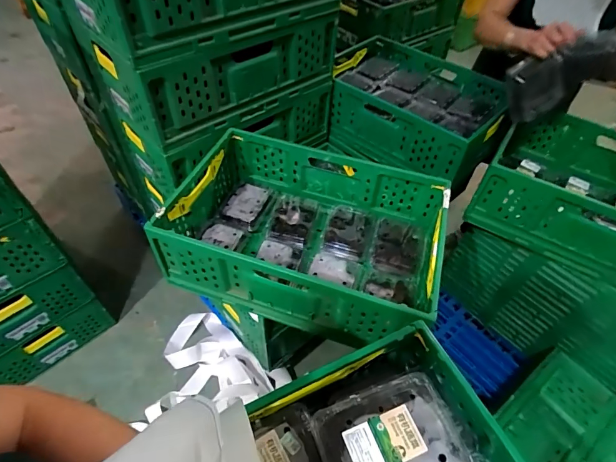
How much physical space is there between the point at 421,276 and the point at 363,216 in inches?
9.03

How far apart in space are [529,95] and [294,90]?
0.613 meters

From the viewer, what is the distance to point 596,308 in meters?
0.950

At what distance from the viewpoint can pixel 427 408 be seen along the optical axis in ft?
1.493

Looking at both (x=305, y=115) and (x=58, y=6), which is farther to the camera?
(x=305, y=115)

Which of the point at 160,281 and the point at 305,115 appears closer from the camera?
the point at 305,115

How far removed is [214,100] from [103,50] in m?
0.257

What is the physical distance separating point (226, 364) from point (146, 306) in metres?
0.433

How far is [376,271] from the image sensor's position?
0.874 m

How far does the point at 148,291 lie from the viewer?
1436 millimetres

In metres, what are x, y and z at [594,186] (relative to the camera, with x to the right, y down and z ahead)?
(0.901, -0.141, 1.133)

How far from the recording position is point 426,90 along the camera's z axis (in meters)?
1.253

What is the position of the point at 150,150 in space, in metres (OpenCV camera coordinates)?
(-0.407, -0.209, 0.932)

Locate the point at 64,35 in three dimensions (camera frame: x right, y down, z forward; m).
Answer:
(-0.646, -0.517, 0.954)

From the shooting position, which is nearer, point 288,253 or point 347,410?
point 347,410

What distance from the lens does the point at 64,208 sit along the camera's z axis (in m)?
1.590

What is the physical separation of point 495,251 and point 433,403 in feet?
2.553

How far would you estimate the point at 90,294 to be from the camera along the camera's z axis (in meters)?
1.169

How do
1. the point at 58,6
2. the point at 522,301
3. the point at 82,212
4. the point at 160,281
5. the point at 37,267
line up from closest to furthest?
the point at 58,6, the point at 37,267, the point at 522,301, the point at 160,281, the point at 82,212

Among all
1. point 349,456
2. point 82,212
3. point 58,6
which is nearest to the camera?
point 349,456

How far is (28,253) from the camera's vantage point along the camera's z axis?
37.42 inches

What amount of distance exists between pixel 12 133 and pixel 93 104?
4.376ft

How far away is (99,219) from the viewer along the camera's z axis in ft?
5.361
